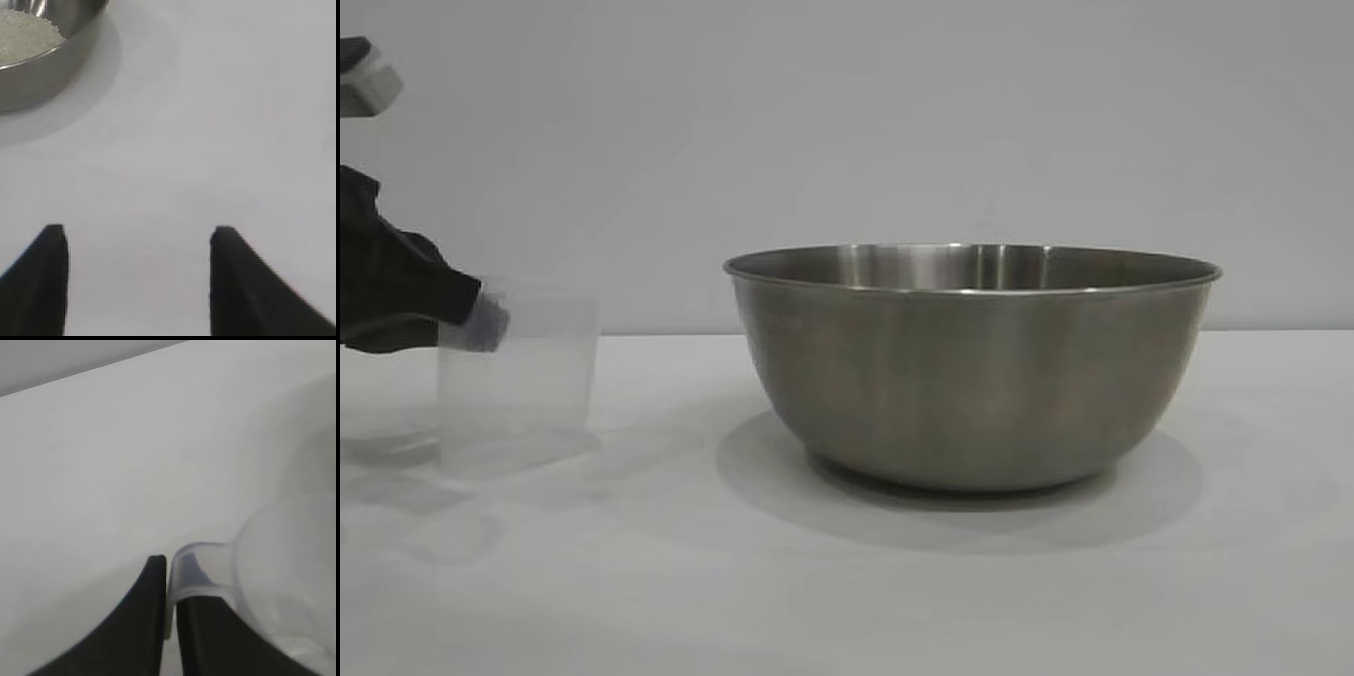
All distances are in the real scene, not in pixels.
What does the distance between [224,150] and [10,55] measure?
0.614 feet

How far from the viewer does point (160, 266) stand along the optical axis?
338 millimetres

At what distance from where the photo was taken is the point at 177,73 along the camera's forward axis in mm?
436

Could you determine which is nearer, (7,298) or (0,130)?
(7,298)

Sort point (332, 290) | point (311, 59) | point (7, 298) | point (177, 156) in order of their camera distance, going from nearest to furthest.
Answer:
1. point (7, 298)
2. point (332, 290)
3. point (177, 156)
4. point (311, 59)

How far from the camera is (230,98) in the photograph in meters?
0.420

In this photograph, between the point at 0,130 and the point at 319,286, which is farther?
the point at 0,130

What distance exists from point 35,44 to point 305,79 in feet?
0.715

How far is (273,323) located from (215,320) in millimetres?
33

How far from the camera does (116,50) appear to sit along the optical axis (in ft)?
1.476

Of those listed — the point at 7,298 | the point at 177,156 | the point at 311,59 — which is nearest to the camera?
the point at 7,298

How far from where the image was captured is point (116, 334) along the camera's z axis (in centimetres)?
31.4

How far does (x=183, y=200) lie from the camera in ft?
1.200

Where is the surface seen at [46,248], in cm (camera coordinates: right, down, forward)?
(-2.4, 1.6, 10.8)

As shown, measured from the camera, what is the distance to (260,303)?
0.091m

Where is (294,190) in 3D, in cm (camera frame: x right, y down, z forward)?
(8.4, 1.4, 37.3)

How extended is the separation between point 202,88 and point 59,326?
331 mm

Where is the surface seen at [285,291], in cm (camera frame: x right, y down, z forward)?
(2.0, 2.1, 9.6)

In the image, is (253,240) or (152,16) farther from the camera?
(152,16)

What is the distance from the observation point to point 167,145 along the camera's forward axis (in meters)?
0.392

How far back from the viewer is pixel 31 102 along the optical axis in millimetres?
396

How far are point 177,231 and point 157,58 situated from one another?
161 millimetres

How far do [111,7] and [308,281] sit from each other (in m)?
0.289
